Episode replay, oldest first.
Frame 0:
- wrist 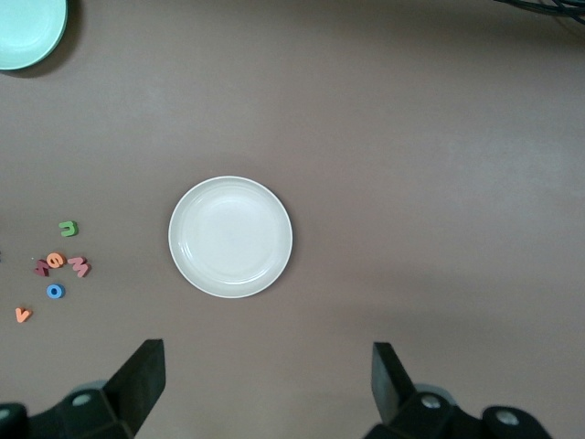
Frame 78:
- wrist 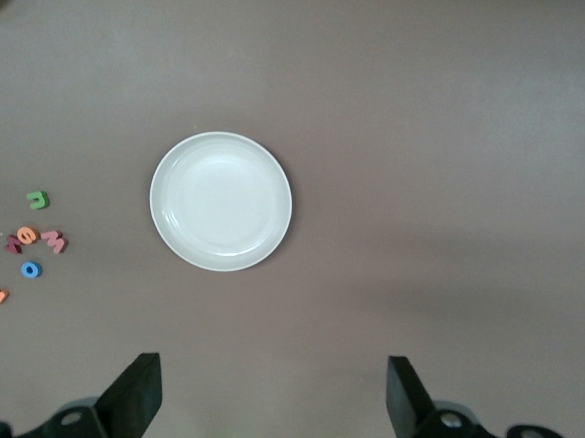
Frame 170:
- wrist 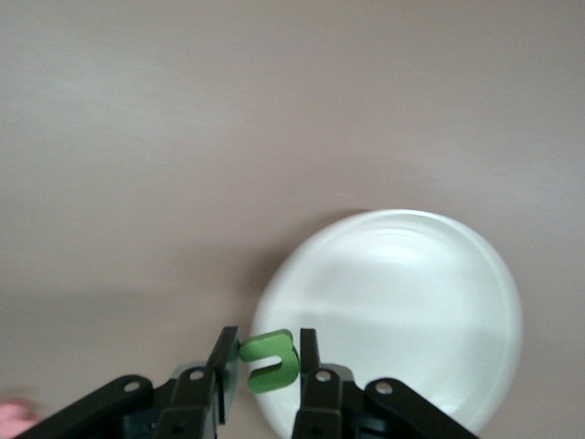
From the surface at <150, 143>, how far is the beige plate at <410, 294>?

21.9 cm

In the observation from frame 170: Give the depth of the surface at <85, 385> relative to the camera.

24.5 cm

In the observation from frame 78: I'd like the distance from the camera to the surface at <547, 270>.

57.2 cm

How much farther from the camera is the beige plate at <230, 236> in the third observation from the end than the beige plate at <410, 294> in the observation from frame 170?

31.3 cm

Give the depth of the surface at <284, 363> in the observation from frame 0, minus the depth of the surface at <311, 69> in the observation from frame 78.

9.6 cm

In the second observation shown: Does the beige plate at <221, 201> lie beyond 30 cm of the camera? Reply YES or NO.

YES

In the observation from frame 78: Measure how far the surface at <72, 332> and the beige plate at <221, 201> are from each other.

33.3 cm

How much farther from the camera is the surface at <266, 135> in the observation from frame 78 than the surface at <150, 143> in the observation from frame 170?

30.7 cm

